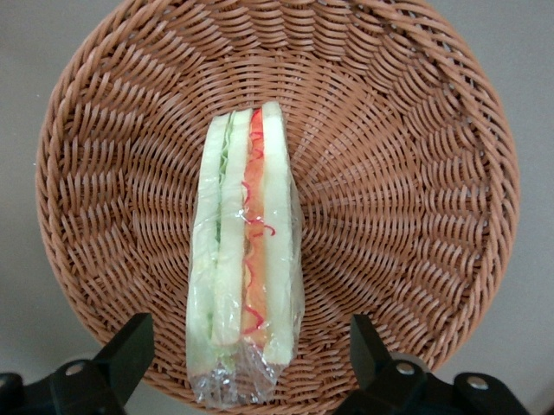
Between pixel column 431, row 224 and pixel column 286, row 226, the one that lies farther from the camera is pixel column 431, row 224.
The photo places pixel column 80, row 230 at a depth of 0.230 metres.
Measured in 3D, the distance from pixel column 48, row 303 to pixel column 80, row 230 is 0.115 metres.
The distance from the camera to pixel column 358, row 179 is 0.234 metres.
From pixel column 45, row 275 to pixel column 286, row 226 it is 0.243 metres.
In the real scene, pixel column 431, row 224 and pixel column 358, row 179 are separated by 0.059 metres, point to point.
